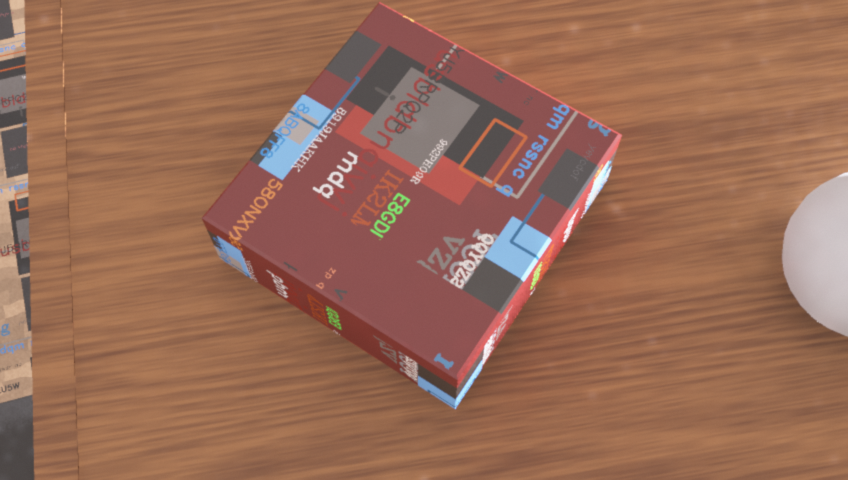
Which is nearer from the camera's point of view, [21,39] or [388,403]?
[388,403]

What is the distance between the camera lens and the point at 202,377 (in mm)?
277

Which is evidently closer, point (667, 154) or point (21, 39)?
point (667, 154)

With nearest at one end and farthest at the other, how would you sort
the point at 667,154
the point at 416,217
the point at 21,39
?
the point at 416,217 → the point at 667,154 → the point at 21,39

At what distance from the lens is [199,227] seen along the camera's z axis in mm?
295

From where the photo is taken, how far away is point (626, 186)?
300 mm

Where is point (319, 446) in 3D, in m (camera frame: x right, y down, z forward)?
(-0.026, 0.052, 0.270)

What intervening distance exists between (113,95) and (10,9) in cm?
183.4

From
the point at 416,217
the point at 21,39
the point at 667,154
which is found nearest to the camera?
the point at 416,217

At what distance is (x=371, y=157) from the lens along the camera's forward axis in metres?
0.27

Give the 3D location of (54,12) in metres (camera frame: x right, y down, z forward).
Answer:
(-0.112, -0.069, 0.324)

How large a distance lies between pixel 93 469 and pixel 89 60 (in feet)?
0.40

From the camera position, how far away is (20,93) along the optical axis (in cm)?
190.0

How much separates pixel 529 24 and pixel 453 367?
0.12m

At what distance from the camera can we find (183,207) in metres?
0.30

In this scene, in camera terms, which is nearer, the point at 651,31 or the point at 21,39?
the point at 651,31

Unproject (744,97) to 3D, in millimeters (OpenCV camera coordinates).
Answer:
(94, -42, 311)

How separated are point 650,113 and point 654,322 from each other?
2.53 inches

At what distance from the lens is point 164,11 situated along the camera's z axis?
0.32m

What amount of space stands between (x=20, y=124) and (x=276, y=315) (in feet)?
5.71

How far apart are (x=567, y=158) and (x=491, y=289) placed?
0.04 metres

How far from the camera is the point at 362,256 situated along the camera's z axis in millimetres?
261

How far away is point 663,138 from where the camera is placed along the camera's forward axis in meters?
0.31
